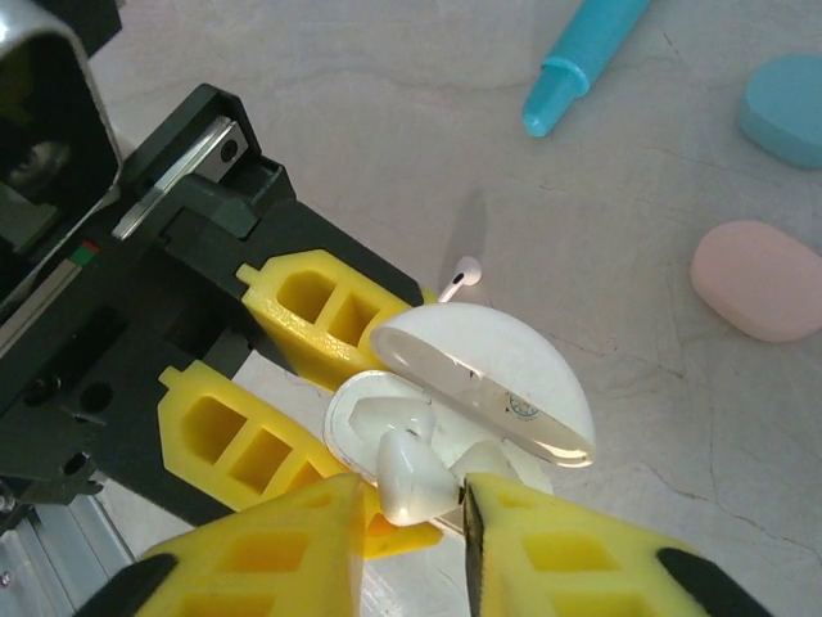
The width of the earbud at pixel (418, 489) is 1.3 centimeters.
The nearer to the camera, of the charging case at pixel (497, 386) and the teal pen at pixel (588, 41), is the charging case.
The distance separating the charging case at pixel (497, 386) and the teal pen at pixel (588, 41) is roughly 26.6 centimeters.
